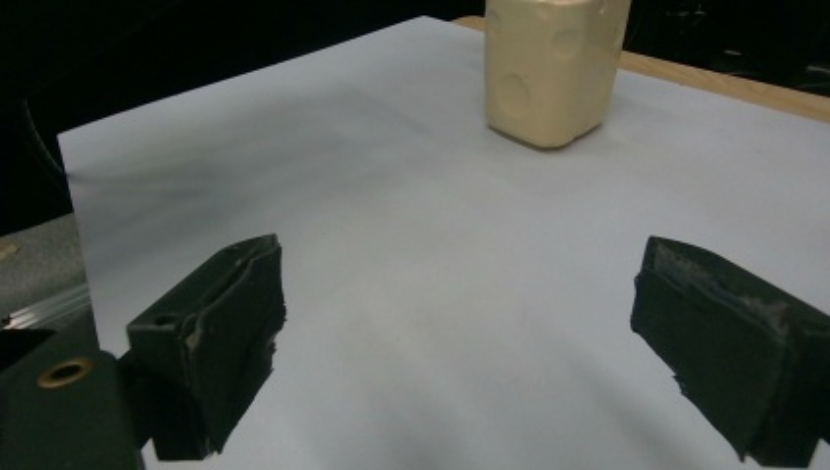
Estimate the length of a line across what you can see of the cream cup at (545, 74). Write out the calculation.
Real span ≈ 9.8 cm
Edges: (484, 74), (615, 74)
Apparent span = 615 − 484 = 131 px
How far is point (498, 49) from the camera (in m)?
0.313
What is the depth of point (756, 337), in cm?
6.3
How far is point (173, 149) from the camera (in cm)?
40.3
